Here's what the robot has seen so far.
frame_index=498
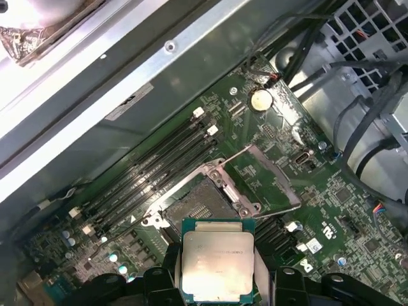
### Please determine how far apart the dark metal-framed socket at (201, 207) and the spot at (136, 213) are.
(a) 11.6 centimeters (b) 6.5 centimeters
(b)

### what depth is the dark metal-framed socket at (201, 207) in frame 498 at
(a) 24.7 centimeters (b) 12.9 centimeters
(a)

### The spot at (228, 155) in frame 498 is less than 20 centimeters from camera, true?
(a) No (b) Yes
(a)

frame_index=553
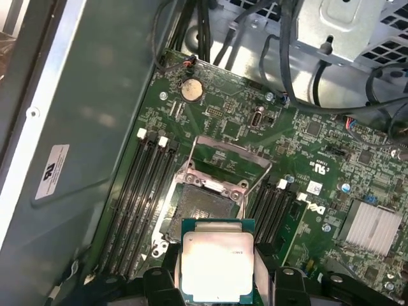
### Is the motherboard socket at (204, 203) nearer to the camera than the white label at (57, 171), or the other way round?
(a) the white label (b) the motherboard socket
(a)

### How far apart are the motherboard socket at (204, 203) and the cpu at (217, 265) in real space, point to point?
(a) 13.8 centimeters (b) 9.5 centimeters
(b)

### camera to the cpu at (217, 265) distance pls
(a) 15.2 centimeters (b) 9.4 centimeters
(a)

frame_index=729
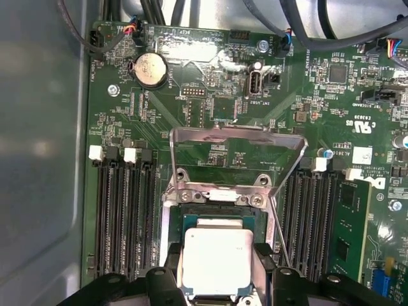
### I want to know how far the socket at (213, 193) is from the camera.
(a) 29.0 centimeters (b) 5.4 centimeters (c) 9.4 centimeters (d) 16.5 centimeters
(d)

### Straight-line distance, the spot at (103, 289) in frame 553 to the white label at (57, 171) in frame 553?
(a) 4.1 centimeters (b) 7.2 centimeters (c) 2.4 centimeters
(b)

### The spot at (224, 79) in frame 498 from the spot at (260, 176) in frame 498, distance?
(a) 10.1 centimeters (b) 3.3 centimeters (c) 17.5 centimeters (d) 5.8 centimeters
(a)

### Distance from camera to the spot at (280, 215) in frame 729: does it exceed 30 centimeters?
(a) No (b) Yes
(a)

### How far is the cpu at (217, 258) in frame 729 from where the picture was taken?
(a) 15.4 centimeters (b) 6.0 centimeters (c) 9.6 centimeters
(a)

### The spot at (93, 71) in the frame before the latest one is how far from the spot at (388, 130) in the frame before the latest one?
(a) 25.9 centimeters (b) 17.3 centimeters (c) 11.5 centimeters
(a)

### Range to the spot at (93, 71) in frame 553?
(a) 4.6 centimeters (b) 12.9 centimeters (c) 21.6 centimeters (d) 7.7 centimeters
(b)

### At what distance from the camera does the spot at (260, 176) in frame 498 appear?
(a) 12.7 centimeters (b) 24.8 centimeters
(b)

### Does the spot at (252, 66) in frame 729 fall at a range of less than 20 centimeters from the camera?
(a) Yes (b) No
(a)

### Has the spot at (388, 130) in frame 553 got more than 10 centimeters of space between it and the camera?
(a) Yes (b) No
(a)

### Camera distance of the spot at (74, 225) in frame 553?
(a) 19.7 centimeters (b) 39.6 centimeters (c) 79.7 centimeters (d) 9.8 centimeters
(a)

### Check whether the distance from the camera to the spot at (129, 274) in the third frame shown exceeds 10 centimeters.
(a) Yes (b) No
(a)

